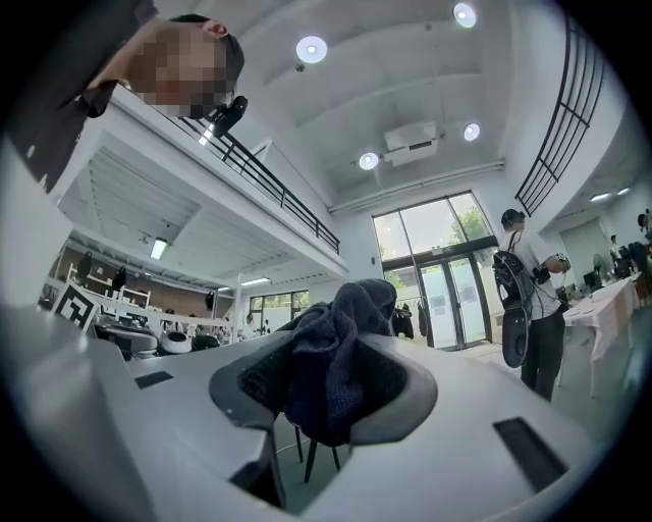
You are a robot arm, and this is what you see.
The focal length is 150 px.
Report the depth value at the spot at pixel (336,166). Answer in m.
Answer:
4.597
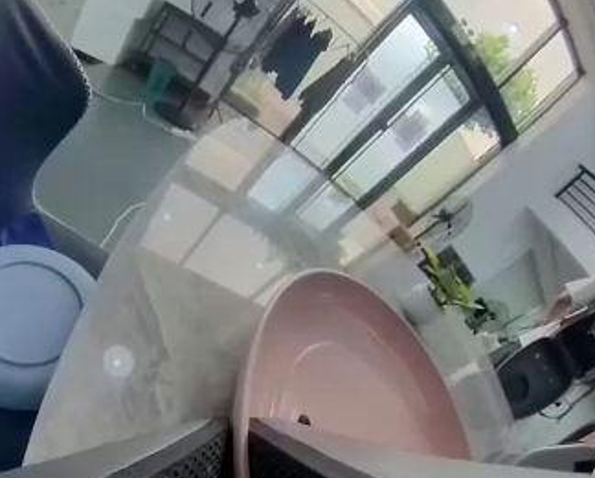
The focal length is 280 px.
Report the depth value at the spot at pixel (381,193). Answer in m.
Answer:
4.228
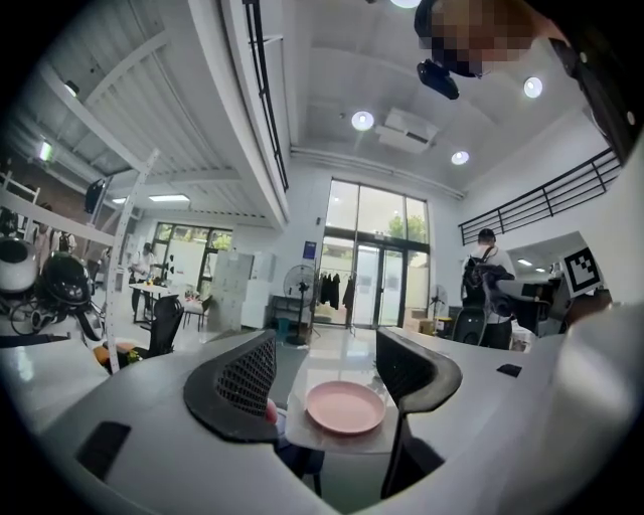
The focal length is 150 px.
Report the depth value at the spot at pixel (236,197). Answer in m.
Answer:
2.745
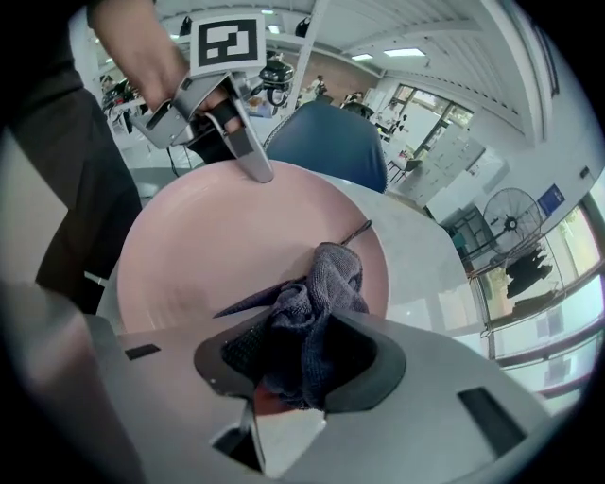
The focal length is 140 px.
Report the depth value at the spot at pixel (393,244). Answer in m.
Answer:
0.207
